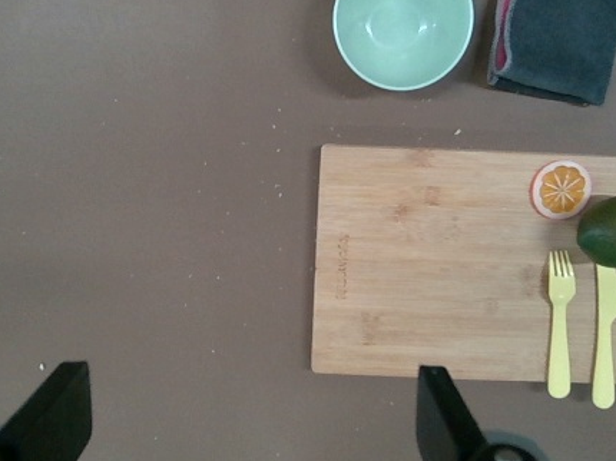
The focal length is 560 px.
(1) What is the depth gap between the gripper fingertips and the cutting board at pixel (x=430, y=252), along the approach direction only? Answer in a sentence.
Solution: The axial distance from the jaws to the cutting board at pixel (x=430, y=252) is 375 mm.
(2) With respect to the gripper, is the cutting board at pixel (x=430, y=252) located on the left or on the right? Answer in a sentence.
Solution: To bring the tool in line with the cutting board at pixel (x=430, y=252), nudge it right.
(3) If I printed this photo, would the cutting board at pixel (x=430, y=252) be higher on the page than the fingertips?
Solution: Yes.
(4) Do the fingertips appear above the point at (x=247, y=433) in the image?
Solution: Yes.
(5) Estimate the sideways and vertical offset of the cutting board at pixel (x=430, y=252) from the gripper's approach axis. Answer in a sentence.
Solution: The in-plane displacement from the gripper axis to the cutting board at pixel (x=430, y=252) amounts to 147 mm to the right and 59 mm down.
